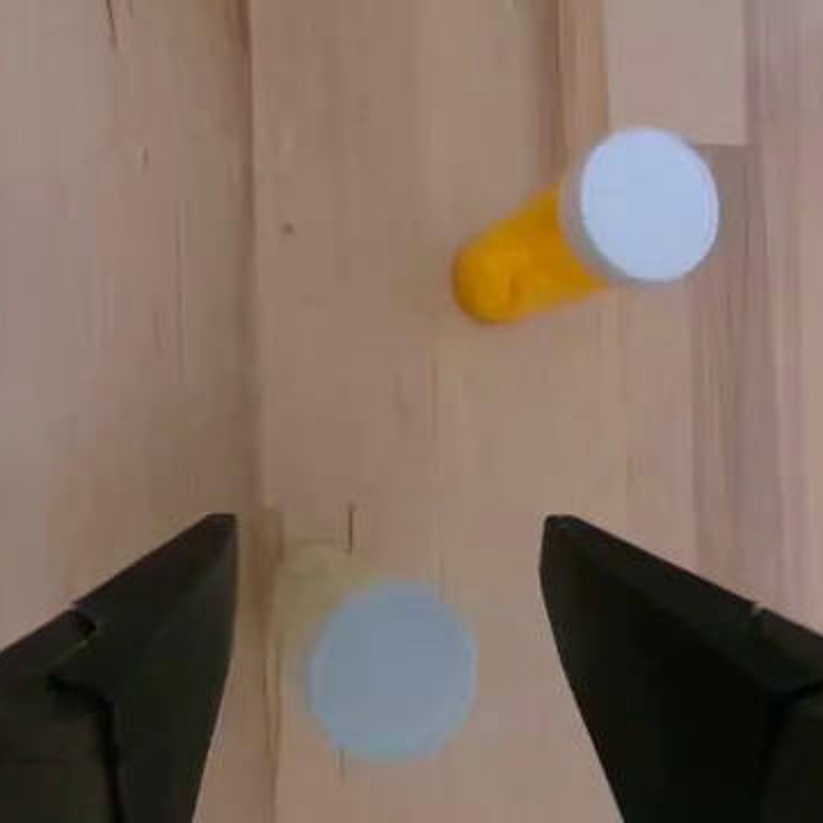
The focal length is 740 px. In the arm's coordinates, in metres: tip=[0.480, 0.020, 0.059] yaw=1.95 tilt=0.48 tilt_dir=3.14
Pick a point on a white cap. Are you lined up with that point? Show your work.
White cap: pixel (389, 670)
Spot straight below the gripper: (324, 519)
Offset right in the image ~ -0.002 m
Offset up in the image ~ -0.019 m
Image right, in the arm's axes = (cos(yaw), sin(yaw)) = (cos(1.95), sin(1.95)) = (-0.370, 0.929)
Image up, in the arm's axes = (-sin(yaw), cos(yaw)) = (-0.929, -0.370)
Move = offset right * image right + offset up * image up = -0.002 * (-0.370, 0.929) + (-0.019) * (-0.929, -0.370) = (0.018, 0.005) m
Target = tip + move = (0.480, 0.020) + (0.018, 0.005) = (0.498, 0.025) m
Distance to move = sqrt(0.018**2 + 0.005**2) = 0.019 m
Lined up (within 0.02 m)? 0.019 < 0.02, so yes
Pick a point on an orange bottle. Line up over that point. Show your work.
Orange bottle: pixel (586, 229)
Spot straight below the gripper: (324, 519)
Offset right in the image ~ 0.030 m
Offset up in the image ~ 0.049 m
Image right, in the arm's axes = (cos(yaw), sin(yaw)) = (cos(1.95), sin(1.95)) = (-0.370, 0.929)
Image up, in the arm's axes = (-sin(yaw), cos(yaw)) = (-0.929, -0.370)
Move = offset right * image right + offset up * image up = 0.030 * (-0.370, 0.929) + 0.049 * (-0.929, -0.370) = (-0.057, 0.010) m
Target = tip + move = (0.480, 0.020) + (-0.057, 0.010) = (0.423, 0.030) m
Distance to move = sqrt((-0.057)**2 + 0.010**2) = 0.058 m
Lined up before the move (within 0.02 m)? 0.058 >= 0.02, so no
